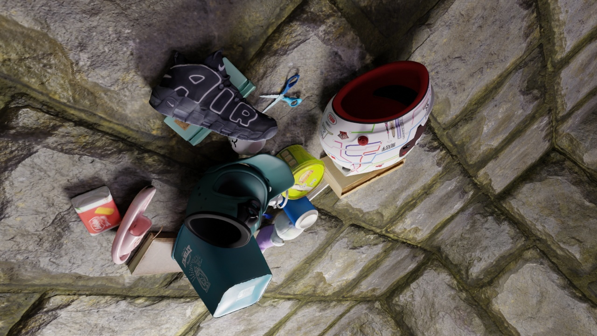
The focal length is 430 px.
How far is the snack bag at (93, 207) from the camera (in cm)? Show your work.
Edges: (88, 191), (106, 230)
Actual size across the view ~ 9.6 cm
Apparent size = sqrt((106 - 88)**2 + (230 - 191)**2) = 43 px
Distance = focal length * actual size / apparent size = 430 * 9.6 / 43 = 96.0 cm
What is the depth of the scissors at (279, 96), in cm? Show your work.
Edges: (263, 109), (301, 101)
Actual size across the view ~ 9.4 cm
Apparent size = sqrt((301 - 263)**2 + (109 - 101)**2) = 39 px
Distance = focal length * actual size / apparent size = 430 * 9.4 / 39 = 103.6 cm
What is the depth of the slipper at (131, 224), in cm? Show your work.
Edges: (155, 186), (115, 263)
Actual size across the view ~ 20.4 cm
Apparent size = sqrt((155 - 115)**2 + (263 - 186)**2) = 87 px
Distance = focal length * actual size / apparent size = 430 * 20.4 / 87 = 100.8 cm
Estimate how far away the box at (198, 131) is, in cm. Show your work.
Edges: (240, 71), (178, 135)
Actual size across the view ~ 19.0 cm
Apparent size = sqrt((240 - 178)**2 + (135 - 71)**2) = 89 px
Distance = focal length * actual size / apparent size = 430 * 19.0 / 89 = 91.8 cm
